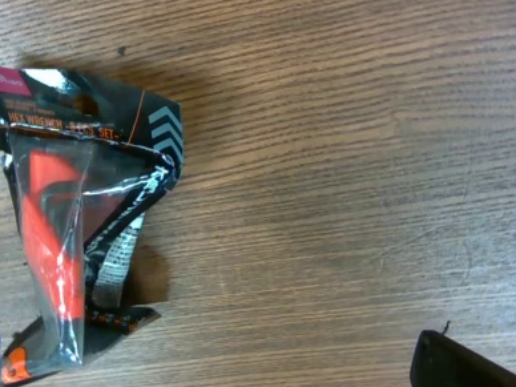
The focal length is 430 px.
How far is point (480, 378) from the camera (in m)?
0.072
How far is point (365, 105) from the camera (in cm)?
16.2
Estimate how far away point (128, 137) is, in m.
0.152
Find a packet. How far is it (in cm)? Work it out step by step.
Pixel: (89, 130)
Edges: (74, 70), (98, 355)
Apparent size = sqrt((98 - 74)^2 + (355 - 70)^2) = 286 px
Physical size ≈ 10.7 cm
Distance from the camera = focal length * physical size / apparent size = 430 * 10.7 / 286 = 16.1 cm
